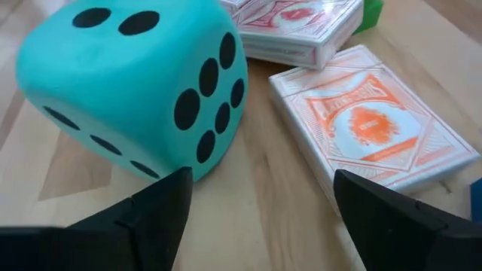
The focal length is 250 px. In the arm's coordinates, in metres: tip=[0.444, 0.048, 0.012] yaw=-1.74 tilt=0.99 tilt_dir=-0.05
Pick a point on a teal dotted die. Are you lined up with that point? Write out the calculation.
Teal dotted die: pixel (132, 68)
Where the gripper would land if it went straight down: (269, 198)
Gap right in the picture ≈ -0.040 m
Gap up in the picture ≈ 0.019 m
Picture right, in the arm's axes = (cos(yaw), sin(yaw)) = (cos(-1.74), sin(-1.74)) = (-0.168, -0.986)
Picture up, in the arm's axes = (-sin(yaw), cos(yaw)) = (0.986, -0.168)
Move = gap right * picture right + gap up * picture up = -0.040 * (-0.168, -0.986) + 0.019 * (0.986, -0.168) = (0.025, 0.036) m
Goal = tip + move = (0.444, 0.048) + (0.025, 0.036) = (0.469, 0.084) m
Length of the move = sqrt(0.025^2 + 0.036^2) = 0.044 m
Lined up (within 0.02 m)? 0.044 >= 0.02, so no
